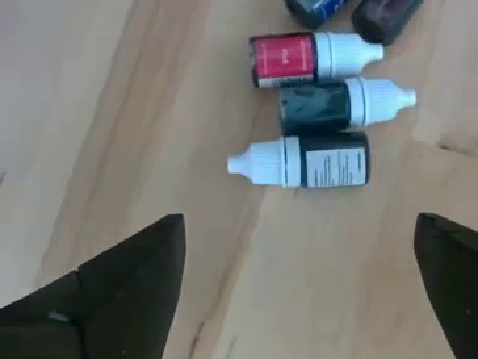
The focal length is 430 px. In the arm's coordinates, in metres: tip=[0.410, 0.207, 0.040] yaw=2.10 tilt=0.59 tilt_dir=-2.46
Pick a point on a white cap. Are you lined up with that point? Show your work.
White cap: pixel (381, 99)
Going straight down, the gripper lands at: (311, 244)
Gap right in the picture ≈ 0.025 m
Gap up in the picture ≈ 0.048 m
Picture right, in the arm's axes = (cos(yaw), sin(yaw)) = (cos(2.10), sin(2.10)) = (-0.505, 0.863)
Picture up, in the arm's axes = (-sin(yaw), cos(yaw)) = (-0.863, -0.505)
Move = gap right × picture right + gap up × picture up = 0.025 × (-0.505, 0.863) + 0.048 × (-0.863, -0.505) = (-0.054, -0.003) m
New position = tip + move = (0.410, 0.207) + (-0.054, -0.003) = (0.356, 0.204) m
Distance to move = √((-0.054)² + (-0.003)²) = 0.054 m
Lined up (within 0.02 m)? 0.054 ≥ 0.02, so no
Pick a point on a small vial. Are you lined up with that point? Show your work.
Small vial: pixel (322, 161)
Going straight down, the gripper lands at: (311, 244)
Gap right in the picture ≈ 0.004 m
Gap up in the picture ≈ 0.025 m
Picture right, in the arm's axes = (cos(yaw), sin(yaw)) = (cos(2.10), sin(2.10)) = (-0.505, 0.863)
Picture up, in the arm's axes = (-sin(yaw), cos(yaw)) = (-0.863, -0.505)
Move = gap right × picture right + gap up × picture up = 0.004 × (-0.505, 0.863) + 0.025 × (-0.863, -0.505) = (-0.024, -0.009) m
New position = tip + move = (0.410, 0.207) + (-0.024, -0.009) = (0.386, 0.198) m
Distance to move = √((-0.024)² + (-0.009)²) = 0.026 m
Lined up (within 0.02 m)? 0.026 ≥ 0.02, so no
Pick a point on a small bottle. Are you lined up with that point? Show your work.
Small bottle: pixel (393, 1)
Going straight down, the gripper lands at: (311, 244)
Gap right in the picture ≈ 0.031 m
Gap up in the picture ≈ 0.084 m
Picture right, in the arm's axes = (cos(yaw), sin(yaw)) = (cos(2.10), sin(2.10)) = (-0.505, 0.863)
Picture up, in the arm's axes = (-sin(yaw), cos(yaw)) = (-0.863, -0.505)
Move = gap right × picture right + gap up × picture up = 0.031 × (-0.505, 0.863) + 0.084 × (-0.863, -0.505) = (-0.088, -0.016) m
New position = tip + move = (0.410, 0.207) + (-0.088, -0.016) = (0.322, 0.191) m
Distance to move = √((-0.088)² + (-0.016)²) = 0.089 m
Lined up (within 0.02 m)? 0.089 ≥ 0.02, so no
